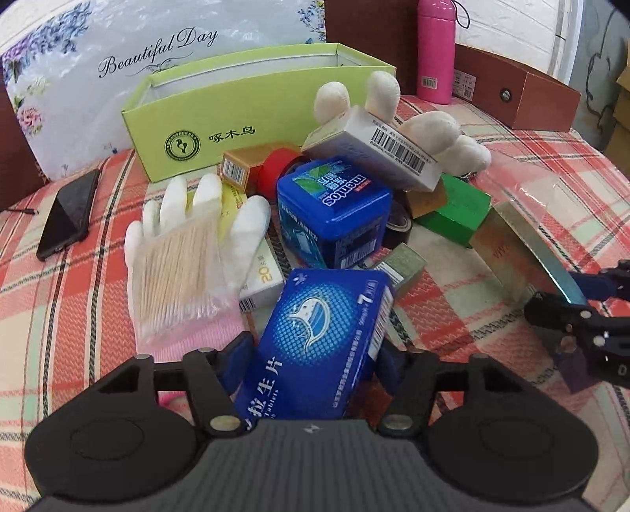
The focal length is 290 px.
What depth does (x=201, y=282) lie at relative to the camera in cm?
15.7

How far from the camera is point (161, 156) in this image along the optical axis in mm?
249

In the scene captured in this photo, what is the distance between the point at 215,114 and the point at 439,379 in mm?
268

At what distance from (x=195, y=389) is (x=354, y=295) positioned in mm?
79

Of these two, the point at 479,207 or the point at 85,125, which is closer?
the point at 479,207

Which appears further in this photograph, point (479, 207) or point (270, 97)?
point (270, 97)

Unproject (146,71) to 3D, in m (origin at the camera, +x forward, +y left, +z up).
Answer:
(0.285, 0.223, 0.264)

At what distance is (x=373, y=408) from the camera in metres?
0.138

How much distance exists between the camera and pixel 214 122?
243mm

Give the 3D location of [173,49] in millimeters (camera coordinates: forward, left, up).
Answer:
(277, 183, 288)

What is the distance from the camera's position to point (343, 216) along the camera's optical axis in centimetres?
15.4

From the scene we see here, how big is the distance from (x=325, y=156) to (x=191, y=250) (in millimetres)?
108

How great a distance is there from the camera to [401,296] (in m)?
0.179

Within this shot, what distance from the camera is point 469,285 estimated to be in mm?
188

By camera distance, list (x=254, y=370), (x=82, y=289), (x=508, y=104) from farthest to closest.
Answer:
(x=508, y=104)
(x=82, y=289)
(x=254, y=370)

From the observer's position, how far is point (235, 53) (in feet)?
1.007

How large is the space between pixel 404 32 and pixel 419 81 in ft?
0.308

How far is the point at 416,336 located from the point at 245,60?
1.249 ft

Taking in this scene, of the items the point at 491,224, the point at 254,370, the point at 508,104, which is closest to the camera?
the point at 254,370

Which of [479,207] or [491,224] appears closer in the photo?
[491,224]

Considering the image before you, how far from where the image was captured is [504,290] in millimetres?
184

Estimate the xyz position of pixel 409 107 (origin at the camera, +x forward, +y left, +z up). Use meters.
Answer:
(0.372, -0.147, 0.236)

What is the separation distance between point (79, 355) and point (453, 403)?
0.806 ft
